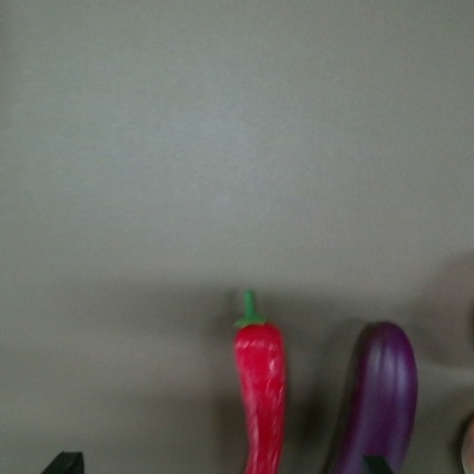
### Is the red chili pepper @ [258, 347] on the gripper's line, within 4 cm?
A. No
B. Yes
B. Yes

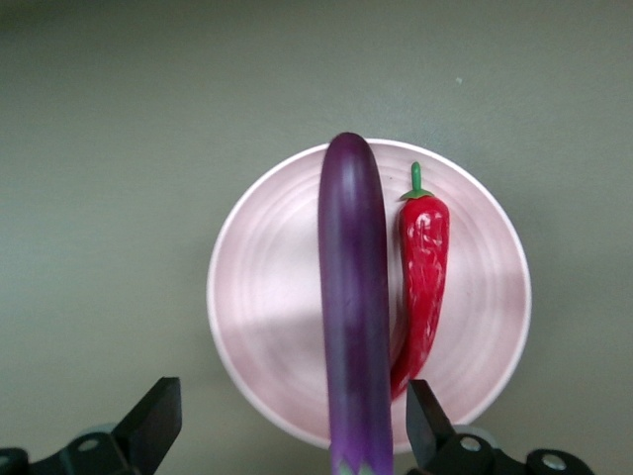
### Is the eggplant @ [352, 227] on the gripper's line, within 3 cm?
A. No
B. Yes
A. No

